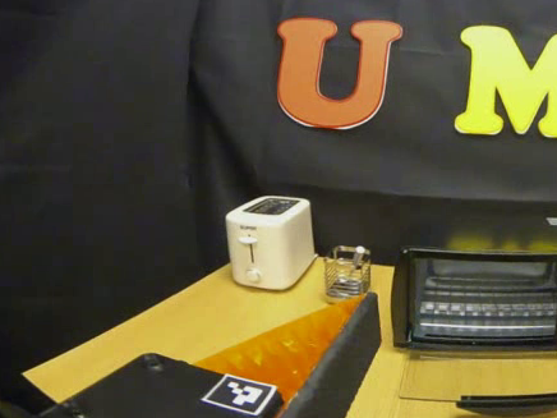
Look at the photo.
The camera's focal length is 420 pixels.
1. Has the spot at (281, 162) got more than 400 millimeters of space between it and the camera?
Yes
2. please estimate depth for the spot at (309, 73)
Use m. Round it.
Approximately 0.91 meters
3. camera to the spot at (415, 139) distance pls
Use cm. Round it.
Approximately 84 centimeters
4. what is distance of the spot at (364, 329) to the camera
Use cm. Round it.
Approximately 14 centimeters
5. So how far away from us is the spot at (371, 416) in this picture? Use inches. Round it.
Approximately 17 inches
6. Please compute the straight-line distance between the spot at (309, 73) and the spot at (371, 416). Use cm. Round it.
Approximately 79 centimeters
